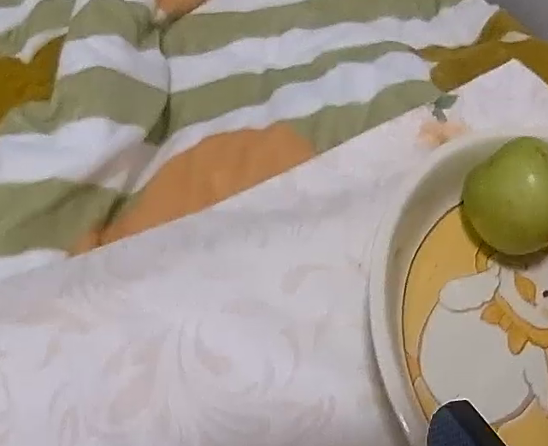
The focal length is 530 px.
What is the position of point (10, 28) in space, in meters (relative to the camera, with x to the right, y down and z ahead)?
(-0.349, -0.271, 0.619)

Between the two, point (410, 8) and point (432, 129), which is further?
point (410, 8)

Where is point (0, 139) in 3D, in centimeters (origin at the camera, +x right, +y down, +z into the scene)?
(-25.8, -8.4, 45.1)

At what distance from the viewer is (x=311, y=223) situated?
0.815 ft

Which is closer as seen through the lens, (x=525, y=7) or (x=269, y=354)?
(x=269, y=354)

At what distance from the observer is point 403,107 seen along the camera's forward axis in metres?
0.47

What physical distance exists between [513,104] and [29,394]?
30.4 cm

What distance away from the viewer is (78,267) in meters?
0.24

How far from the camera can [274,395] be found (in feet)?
0.65

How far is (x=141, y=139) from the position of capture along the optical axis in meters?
0.47

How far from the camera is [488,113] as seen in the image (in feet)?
0.97

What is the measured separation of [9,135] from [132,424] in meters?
0.36

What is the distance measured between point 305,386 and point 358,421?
2.6 centimetres

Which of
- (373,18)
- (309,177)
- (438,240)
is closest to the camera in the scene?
(438,240)

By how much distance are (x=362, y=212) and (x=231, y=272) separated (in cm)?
7.1

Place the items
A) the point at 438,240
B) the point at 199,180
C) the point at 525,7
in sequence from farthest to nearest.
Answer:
the point at 525,7 → the point at 199,180 → the point at 438,240

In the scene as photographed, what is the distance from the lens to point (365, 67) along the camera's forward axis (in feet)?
1.73

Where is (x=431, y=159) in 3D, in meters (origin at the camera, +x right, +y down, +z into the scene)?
(0.070, -0.028, 0.226)

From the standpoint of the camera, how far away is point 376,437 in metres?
0.19

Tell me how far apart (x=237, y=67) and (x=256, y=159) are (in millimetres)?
203

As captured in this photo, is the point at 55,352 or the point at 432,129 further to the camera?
the point at 432,129

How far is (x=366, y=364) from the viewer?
0.21m

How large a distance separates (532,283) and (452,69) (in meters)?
0.34
